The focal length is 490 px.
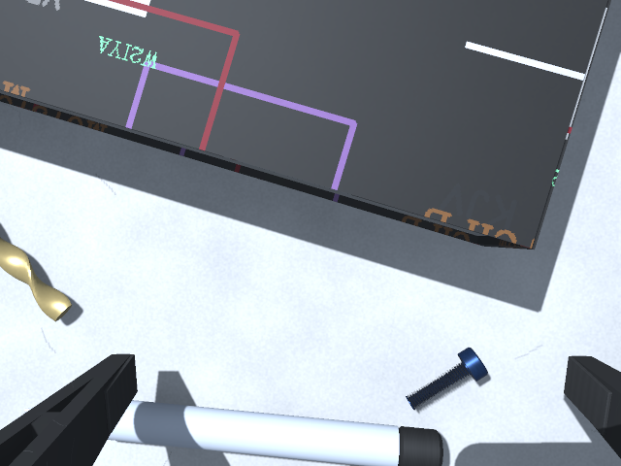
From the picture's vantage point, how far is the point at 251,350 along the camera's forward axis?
0.415 feet

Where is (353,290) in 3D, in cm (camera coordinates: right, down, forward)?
(1.1, 1.5, 12.5)

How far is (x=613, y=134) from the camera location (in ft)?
0.400

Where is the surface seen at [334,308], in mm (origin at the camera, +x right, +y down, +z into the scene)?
(6, 19, 125)

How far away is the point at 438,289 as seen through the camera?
12.4 centimetres

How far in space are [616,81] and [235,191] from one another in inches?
3.90

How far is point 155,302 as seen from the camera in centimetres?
12.8

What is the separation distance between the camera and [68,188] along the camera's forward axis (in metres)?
0.129

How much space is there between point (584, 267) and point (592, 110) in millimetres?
39

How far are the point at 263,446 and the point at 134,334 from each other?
0.044 metres

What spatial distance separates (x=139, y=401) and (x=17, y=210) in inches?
2.34

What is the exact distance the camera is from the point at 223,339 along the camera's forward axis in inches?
5.00

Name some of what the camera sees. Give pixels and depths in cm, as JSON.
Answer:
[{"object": "pen", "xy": [278, 435], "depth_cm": 11.7}, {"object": "bolt", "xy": [450, 377], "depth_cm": 11.9}]

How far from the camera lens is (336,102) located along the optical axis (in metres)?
0.092

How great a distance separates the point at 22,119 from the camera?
130 mm
